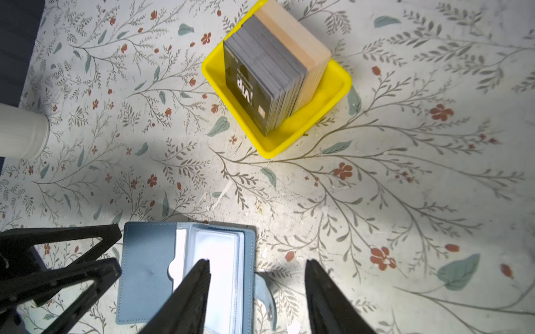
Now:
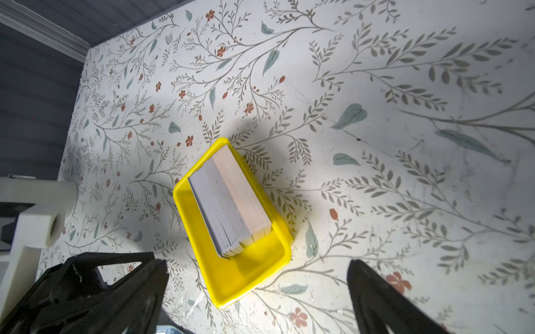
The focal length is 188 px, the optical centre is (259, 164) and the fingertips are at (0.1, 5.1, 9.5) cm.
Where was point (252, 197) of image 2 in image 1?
[307, 36]
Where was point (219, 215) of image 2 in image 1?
[267, 65]
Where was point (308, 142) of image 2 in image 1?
[347, 14]
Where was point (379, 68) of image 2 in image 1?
out of view
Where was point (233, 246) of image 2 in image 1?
[286, 88]
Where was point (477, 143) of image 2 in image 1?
out of view
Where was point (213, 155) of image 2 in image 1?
[256, 12]
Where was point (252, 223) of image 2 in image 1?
[308, 59]
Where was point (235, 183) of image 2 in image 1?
[285, 30]
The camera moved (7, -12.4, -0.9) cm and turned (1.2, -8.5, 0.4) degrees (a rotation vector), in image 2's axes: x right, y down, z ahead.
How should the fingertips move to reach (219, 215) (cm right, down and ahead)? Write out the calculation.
In image 1: (267, 65)
Lens distortion: small
Corrected for the turn = (267, 65) rotated by (-1.2, 8.5, -0.4) degrees = (294, 68)
Parallax in y = 68 − 215 = -147 px
Pixels from centre = 68 − 164 = -96 px
Depth = (focal length × move down − pixels from centre × move ahead) / parallax = (188 × (-12.4) − (-96) × (-0.9)) / (-147) = (-2331.2 − 86.4) / (-147) = -2417.6 / (-147) = 16.4 cm
Right of the camera ≈ -3.5 cm
Down from the camera ≈ 4.2 cm
Offset = (right, down, depth) − fingertips = (-3.5, 4.2, 16.4) − (0.1, 5.1, 9.5) = (-3.6, -0.9, 6.9) cm
Between the fingers? no
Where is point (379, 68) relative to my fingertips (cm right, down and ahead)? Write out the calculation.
In image 1: out of view, so can't triangulate
Depth by eye ≈ 17.2 cm
Right of the camera ≈ 11.1 cm
Down from the camera ≈ -8.2 cm
Offset = (right, down, depth) − fingertips = (11.1, -8.2, 17.2) − (0.1, 5.1, 9.5) = (11.0, -13.3, 7.7) cm
Between the fingers? no
